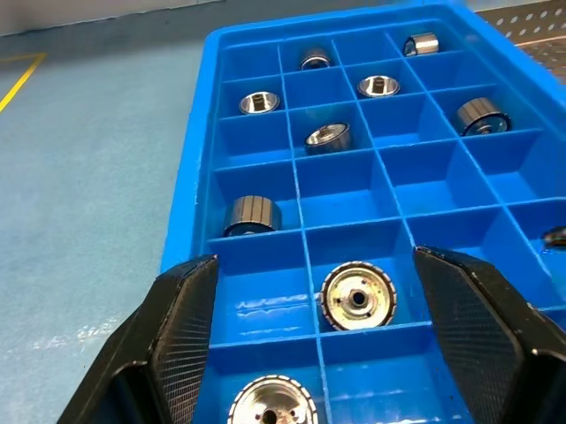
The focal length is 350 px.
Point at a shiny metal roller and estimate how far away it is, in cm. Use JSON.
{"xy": [252, 214], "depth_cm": 19.4}
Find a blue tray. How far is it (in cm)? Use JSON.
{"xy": [482, 196], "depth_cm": 19.1}
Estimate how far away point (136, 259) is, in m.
0.231
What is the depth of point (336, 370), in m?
0.164
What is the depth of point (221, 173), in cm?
22.0
